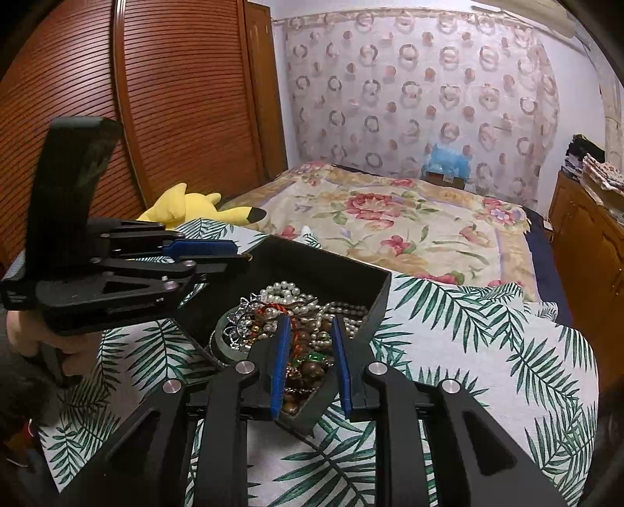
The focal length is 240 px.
Tell which is farther away: the spot at pixel <380, 282> or the spot at pixel <442, 179>.
A) the spot at pixel <442, 179> B) the spot at pixel <380, 282>
Answer: A
Tell which is farther away: the spot at pixel <355, 320> or the spot at pixel <356, 365>.
A) the spot at pixel <356, 365> B) the spot at pixel <355, 320>
Answer: B
Tell which is farther away: the spot at pixel <297, 324> or the spot at pixel <322, 155>.
A) the spot at pixel <322, 155> B) the spot at pixel <297, 324>
Answer: A
Where along the depth axis is the spot at pixel <385, 93>, counting from the camera?
A) 266.1 cm B) 151.8 cm
Answer: B
